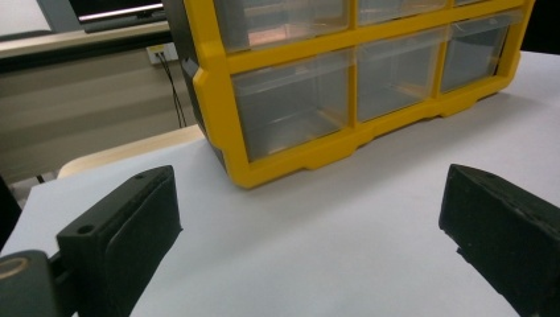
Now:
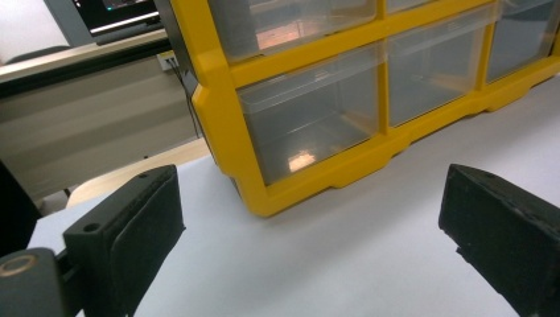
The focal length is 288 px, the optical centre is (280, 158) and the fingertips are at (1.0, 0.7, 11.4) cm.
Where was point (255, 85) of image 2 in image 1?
[246, 73]
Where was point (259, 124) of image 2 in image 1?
[247, 107]
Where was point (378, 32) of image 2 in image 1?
[350, 40]
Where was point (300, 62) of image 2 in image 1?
[284, 58]
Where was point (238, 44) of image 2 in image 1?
[235, 38]
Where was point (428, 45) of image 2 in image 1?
[391, 54]
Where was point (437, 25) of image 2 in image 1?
[399, 39]
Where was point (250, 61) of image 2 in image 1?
[243, 53]
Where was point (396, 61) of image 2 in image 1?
[364, 66]
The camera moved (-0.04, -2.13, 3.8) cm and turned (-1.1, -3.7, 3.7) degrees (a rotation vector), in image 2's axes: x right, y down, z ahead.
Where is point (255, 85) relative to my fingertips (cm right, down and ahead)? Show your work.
Match in image 1: (246, 73)
Lens distortion: small
Corrected for the turn = (246, 73) rotated by (1.1, 3.7, -3.7) degrees = (259, 69)
Shift in y = 69 - 85 = -16 px
Pixels from centre = 69 - 158 = -89 px
Depth = (focal length * move down - pixels from centre * move ahead) / shift = (288 * (-2.13) - (-89) * 3.8) / (-16) = (-613.44 - (-338.2)) / (-16) = -275.24 / (-16) = 17.2 cm
Right of the camera = (x - centre x) * depth / focal length = (255 - 280) * 17.2 / 288 = -1.5 cm
Down from the camera = (y - centre y) * depth / focal length = (85 - 158) * 17.2 / 288 = -4.4 cm
From the fingertips = (right, down, depth) - fingertips = (-1.5, -4.4, 17.2) - (1.0, 0.7, 11.4) = (-2.5, -5.1, 5.8) cm
Is that point where the fingertips would close? no
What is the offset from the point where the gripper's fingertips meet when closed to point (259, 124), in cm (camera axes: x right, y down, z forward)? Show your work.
Match in image 1: (247, 107)
Lens distortion: small
Corrected for the turn = (247, 107) rotated by (1.1, 3.7, -3.7) degrees = (262, 103)
Shift in y = 103 - 124 = -21 px
Pixels from centre = 103 - 158 = -55 px
Depth = (focal length * move down - pixels from centre * move ahead) / shift = (288 * (-2.13) - (-55) * 3.8) / (-21) = (-613.44 - (-209)) / (-21) = -404.44 / (-21) = 19.3 cm
Right of the camera = (x - centre x) * depth / focal length = (259 - 280) * 19.3 / 288 = -1.4 cm
Down from the camera = (y - centre y) * depth / focal length = (124 - 158) * 19.3 / 288 = -2.3 cm
From the fingertips = (right, down, depth) - fingertips = (-1.4, -2.3, 19.3) - (1.0, 0.7, 11.4) = (-2.4, -3.0, 7.9) cm
Is that point where the fingertips would close? no
